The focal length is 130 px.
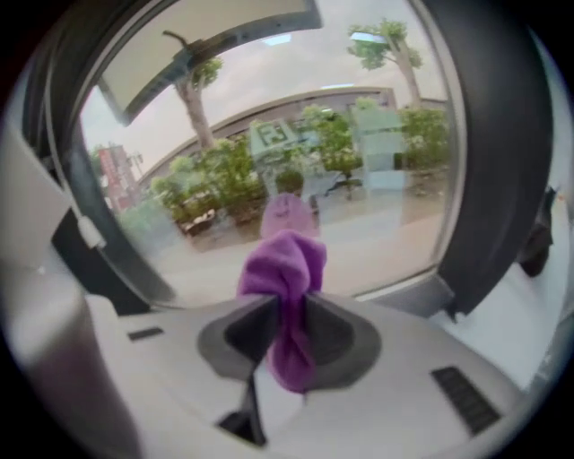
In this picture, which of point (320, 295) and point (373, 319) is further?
point (320, 295)

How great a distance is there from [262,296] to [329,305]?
1.88 inches

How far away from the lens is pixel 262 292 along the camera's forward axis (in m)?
0.097

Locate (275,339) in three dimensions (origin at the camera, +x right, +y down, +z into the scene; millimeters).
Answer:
(-12, 95, 94)

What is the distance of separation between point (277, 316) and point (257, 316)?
0.027 m

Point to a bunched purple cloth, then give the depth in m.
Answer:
(285, 264), 0.102 m

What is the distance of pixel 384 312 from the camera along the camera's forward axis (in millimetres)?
58

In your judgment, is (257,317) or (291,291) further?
(291,291)

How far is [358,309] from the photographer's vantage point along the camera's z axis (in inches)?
2.58

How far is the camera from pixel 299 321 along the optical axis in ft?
0.317

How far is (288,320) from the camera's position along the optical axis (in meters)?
0.097

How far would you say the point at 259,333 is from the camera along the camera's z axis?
2.94 inches

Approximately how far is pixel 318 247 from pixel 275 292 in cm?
5.2

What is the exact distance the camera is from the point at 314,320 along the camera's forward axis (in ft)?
0.276

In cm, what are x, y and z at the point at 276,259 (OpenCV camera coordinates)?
(-1.0, 2.5, 10.3)

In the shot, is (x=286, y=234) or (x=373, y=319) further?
(x=286, y=234)

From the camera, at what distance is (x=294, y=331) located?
0.095 m

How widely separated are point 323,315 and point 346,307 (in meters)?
0.016
